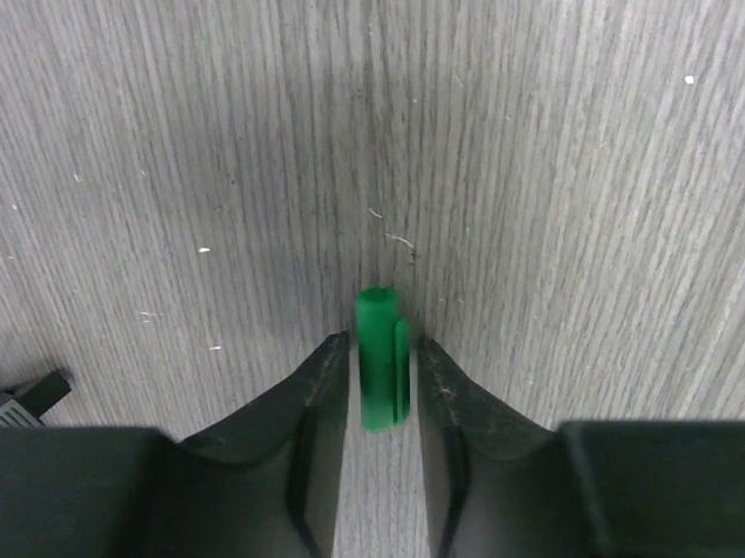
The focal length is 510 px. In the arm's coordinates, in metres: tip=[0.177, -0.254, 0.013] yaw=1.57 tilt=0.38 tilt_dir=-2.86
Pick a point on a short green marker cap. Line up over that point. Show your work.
Short green marker cap: pixel (380, 358)
Going straight down, the gripper lands at: (381, 345)
Gap right in the picture ≈ 0.001 m
Gap up in the picture ≈ 0.003 m
Picture right, in the arm's axes = (cos(yaw), sin(yaw)) = (cos(1.57), sin(1.57)) = (0.001, 1.000)
Picture up, in the arm's axes = (-sin(yaw), cos(yaw)) = (-1.000, 0.001)
Move = gap right × picture right + gap up × picture up = 0.001 × (0.001, 1.000) + 0.003 × (-1.000, 0.001) = (-0.003, 0.001) m
Target = tip + move = (0.177, -0.254) + (-0.003, 0.001) = (0.174, -0.253) m
Distance to move = √((-0.003)² + 0.001²) = 0.003 m
Lined up already (within 0.02 m)? 0.003 < 0.02, so yes
